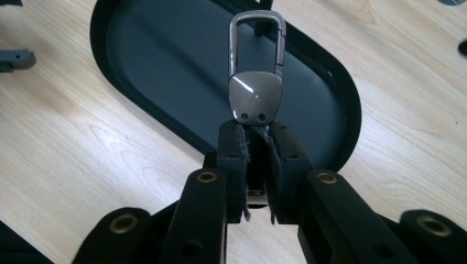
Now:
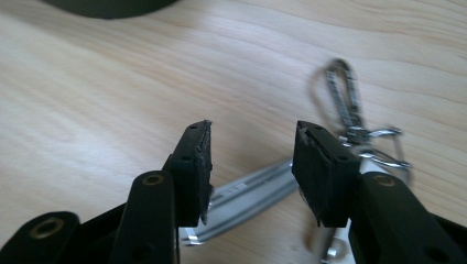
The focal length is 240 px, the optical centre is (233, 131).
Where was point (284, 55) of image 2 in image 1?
hidden
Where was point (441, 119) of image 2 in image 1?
out of view
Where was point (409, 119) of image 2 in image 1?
out of view
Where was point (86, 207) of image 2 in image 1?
out of view
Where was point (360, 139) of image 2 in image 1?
out of view
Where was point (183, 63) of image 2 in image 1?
hidden
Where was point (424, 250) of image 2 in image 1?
on the gripper
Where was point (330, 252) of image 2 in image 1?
out of view
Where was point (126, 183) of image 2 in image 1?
out of view
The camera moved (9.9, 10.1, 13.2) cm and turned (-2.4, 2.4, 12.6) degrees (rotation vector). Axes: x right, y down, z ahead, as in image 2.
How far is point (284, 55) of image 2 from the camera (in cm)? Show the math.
Match in image 1: hidden, so can't triangulate
Depth ≈ 13.3 cm
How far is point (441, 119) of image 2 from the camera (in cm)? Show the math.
Match in image 1: out of view, so can't triangulate
Depth ≈ 13.5 cm
